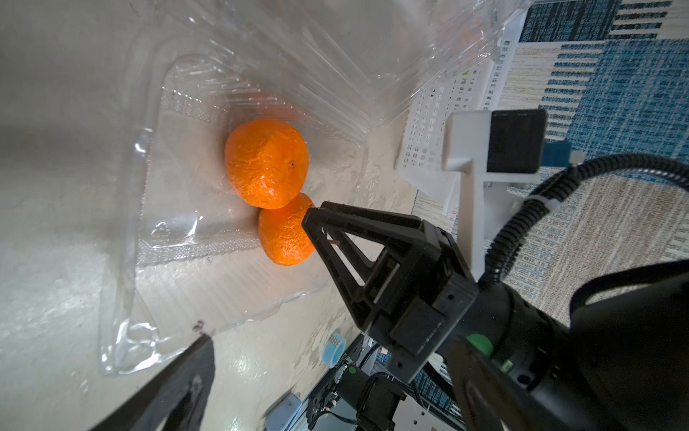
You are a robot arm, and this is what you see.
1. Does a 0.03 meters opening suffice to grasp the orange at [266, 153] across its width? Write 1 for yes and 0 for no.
0
